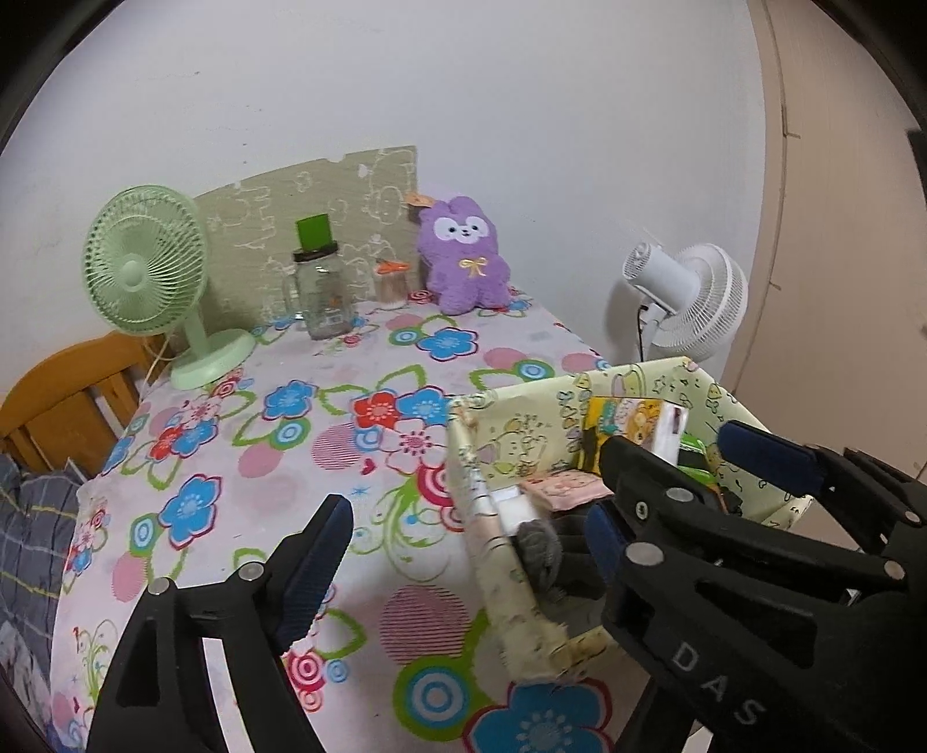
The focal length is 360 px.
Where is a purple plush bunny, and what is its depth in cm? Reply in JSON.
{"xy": [467, 255], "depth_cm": 52.1}
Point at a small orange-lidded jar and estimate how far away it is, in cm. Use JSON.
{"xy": [391, 284], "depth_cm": 55.4}
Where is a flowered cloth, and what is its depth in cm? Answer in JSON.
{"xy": [244, 452], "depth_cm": 31.9}
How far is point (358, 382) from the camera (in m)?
0.410
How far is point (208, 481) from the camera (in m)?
0.286
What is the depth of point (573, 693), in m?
0.148
